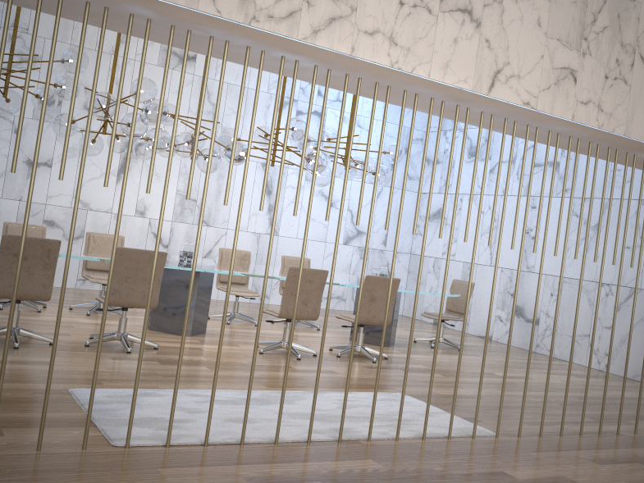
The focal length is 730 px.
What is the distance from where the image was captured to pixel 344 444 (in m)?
4.93

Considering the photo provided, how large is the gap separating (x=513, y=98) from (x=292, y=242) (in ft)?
27.9

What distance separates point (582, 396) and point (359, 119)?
740 centimetres

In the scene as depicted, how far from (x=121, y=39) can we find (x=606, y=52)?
8278 millimetres

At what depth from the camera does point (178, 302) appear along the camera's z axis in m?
8.47

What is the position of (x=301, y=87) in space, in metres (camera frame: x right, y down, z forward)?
(-0.37, -2.82, 13.22)

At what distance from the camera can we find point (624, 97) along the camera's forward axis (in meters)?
5.73

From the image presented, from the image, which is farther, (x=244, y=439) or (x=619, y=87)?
(x=619, y=87)

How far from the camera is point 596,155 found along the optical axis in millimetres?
6018

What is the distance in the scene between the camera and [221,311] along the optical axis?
444 inches

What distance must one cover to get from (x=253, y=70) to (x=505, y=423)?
8409 mm

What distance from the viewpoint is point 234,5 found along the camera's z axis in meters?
4.07

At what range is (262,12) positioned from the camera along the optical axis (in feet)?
13.7

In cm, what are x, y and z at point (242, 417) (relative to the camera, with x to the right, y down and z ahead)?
(-56, 123, 516)

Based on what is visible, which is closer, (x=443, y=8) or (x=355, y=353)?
(x=443, y=8)

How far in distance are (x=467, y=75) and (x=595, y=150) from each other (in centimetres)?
232

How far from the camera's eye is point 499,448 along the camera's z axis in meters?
5.39

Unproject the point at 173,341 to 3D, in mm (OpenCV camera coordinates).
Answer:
(-1612, 1085, 8001)

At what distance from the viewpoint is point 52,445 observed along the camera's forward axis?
414cm

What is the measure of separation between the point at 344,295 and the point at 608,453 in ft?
28.0

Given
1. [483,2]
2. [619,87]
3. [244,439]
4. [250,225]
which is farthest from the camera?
[250,225]

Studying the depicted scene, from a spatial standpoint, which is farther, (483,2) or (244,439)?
(483,2)

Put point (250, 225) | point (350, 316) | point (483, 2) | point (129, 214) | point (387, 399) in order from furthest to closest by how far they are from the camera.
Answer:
1. point (250, 225)
2. point (129, 214)
3. point (350, 316)
4. point (387, 399)
5. point (483, 2)
